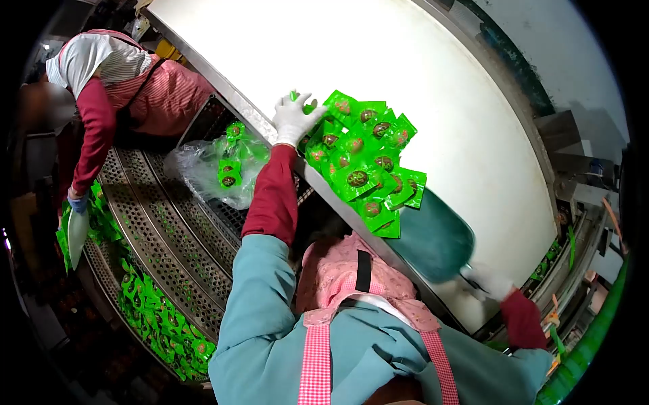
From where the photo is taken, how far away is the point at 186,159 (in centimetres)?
61.8

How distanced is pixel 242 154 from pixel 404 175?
58.2 cm

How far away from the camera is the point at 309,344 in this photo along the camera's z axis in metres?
0.20

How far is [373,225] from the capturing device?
1.655 ft

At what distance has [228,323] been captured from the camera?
21.4 cm

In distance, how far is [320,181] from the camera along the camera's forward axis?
49.6cm

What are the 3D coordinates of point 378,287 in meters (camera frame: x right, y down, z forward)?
(0.123, 0.189, 0.388)

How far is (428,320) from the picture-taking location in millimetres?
229

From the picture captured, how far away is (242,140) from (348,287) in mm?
626

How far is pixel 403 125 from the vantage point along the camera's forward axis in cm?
47.0

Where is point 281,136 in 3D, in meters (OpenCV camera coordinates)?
(-0.085, -0.133, 0.442)

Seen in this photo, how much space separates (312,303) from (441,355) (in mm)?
314

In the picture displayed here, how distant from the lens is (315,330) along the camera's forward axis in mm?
223

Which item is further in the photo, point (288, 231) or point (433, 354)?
point (288, 231)

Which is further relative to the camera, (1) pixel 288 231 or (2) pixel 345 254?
(2) pixel 345 254

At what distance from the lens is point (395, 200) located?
0.51m

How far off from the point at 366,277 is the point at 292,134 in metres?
0.35

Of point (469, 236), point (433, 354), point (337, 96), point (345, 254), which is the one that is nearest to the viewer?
point (433, 354)

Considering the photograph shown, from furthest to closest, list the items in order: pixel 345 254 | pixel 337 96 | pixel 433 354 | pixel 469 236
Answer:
pixel 345 254
pixel 337 96
pixel 469 236
pixel 433 354

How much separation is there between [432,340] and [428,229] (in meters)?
0.35

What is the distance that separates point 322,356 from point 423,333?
0.13 m

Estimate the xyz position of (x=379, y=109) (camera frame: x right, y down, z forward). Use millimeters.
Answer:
(154, -222, 484)

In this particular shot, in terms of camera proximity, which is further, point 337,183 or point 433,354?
point 337,183
